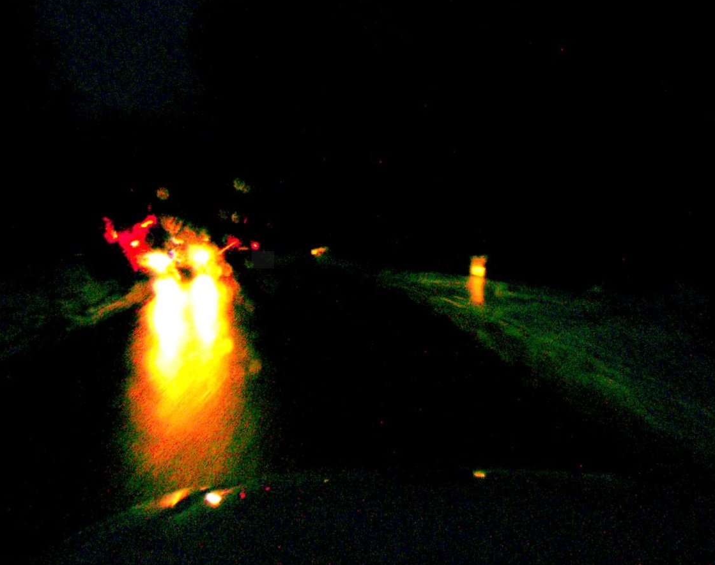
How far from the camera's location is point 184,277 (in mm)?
27025

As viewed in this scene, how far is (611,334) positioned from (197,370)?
6671 millimetres

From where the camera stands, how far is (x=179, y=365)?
813 cm

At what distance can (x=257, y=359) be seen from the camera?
8.10 meters

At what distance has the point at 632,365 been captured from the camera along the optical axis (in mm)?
7705

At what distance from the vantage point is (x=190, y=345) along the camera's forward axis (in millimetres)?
9543

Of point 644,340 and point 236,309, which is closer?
point 644,340

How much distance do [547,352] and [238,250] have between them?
2312 cm

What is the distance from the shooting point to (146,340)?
34.5 feet

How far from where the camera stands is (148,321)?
13008 millimetres

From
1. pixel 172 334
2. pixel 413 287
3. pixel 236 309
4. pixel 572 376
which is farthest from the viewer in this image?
pixel 413 287

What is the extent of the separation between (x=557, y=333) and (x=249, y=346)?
4552mm

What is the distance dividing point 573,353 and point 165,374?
5046 millimetres

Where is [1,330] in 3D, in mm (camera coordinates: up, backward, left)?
(-843, -12256, 6523)

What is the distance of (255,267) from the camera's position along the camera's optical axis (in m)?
29.5

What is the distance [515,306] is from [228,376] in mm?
7393

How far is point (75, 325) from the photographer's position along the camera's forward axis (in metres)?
11.6

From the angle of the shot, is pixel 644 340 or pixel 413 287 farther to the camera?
pixel 413 287

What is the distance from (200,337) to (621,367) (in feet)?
21.3

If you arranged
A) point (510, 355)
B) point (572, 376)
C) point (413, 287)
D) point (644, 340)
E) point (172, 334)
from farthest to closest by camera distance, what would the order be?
point (413, 287)
point (172, 334)
point (644, 340)
point (510, 355)
point (572, 376)

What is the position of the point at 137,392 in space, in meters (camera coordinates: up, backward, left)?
(-1.14, -6.98, 2.32)

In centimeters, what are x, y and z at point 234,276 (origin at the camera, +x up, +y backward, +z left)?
(31, -2930, 564)
